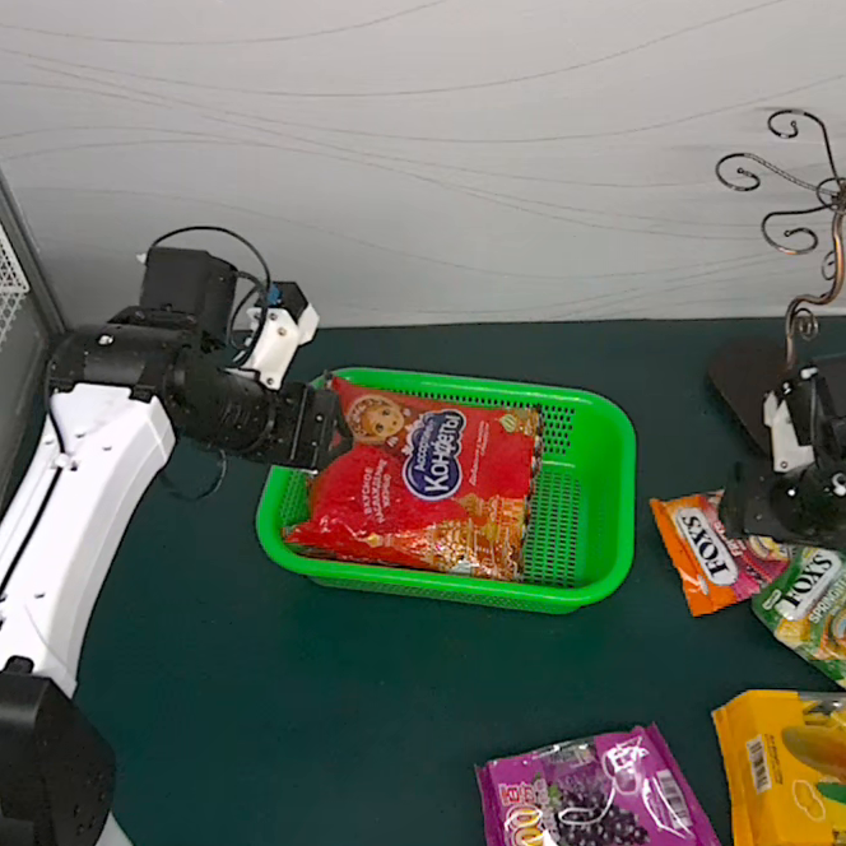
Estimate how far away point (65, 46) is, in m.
0.969
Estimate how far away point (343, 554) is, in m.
0.962
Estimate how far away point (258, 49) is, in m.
0.977
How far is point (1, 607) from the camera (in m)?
0.462
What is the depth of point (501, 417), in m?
1.030
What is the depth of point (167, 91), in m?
1.014
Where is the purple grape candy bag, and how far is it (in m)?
(599, 824), 0.785 m
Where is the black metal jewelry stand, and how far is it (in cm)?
(845, 199), 91.7 cm
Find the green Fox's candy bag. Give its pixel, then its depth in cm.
(845, 619), 93.6 cm
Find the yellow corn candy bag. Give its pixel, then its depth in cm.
(813, 776), 80.8 cm
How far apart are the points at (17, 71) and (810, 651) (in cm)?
101.5
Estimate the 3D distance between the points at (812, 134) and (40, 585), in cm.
84.3
